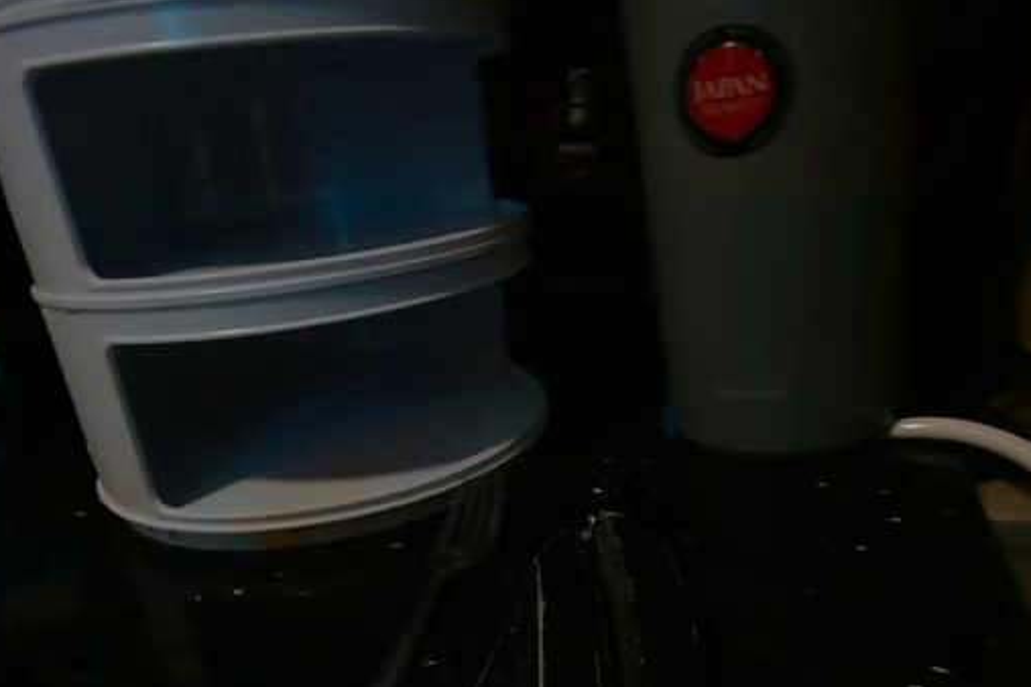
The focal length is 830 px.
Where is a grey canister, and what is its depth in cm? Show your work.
Position in the image: (771, 214)
Opposite edges: (648, 205), (908, 193)
Size in the image = √((908 − 648)² + (205 − 193)²) = 260 px
True size ≈ 10.8 cm
Depth = focal length × true size / size in the image = 830 × 10.8 / 260 = 34.5 cm
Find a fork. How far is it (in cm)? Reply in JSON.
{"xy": [436, 582], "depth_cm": 31.3}
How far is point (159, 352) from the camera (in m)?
0.36
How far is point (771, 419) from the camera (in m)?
0.37
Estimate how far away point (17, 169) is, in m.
0.31
